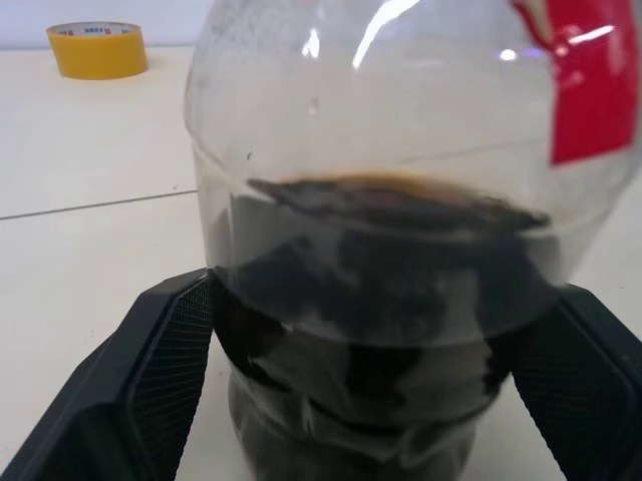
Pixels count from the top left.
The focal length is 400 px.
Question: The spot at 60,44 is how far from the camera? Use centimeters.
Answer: I'd say 36.1 centimeters.

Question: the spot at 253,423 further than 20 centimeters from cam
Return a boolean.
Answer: False

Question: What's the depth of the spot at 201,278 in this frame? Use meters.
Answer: Roughly 0.086 meters from the viewpoint.

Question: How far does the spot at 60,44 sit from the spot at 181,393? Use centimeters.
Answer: Around 42.3 centimeters, point to point.

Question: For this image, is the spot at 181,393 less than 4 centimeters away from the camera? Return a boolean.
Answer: False

